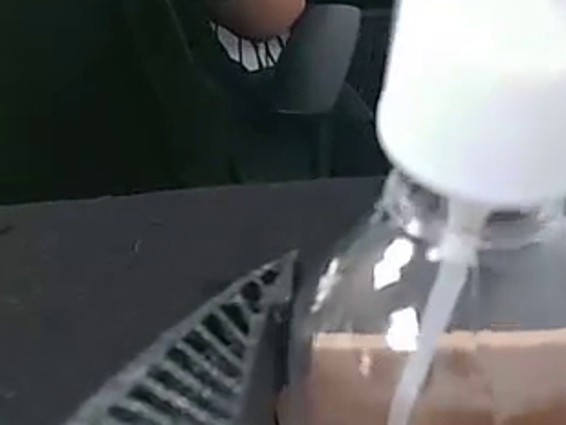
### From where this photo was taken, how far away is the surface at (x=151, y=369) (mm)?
The depth is 106 millimetres.

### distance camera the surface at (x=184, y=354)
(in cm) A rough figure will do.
Depth: 11 centimetres.

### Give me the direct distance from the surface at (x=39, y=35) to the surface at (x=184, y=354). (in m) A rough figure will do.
Somewhere around 0.49 metres.

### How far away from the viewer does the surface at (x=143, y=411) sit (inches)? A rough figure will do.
Depth: 4 inches.

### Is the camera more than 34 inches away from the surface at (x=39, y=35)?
No

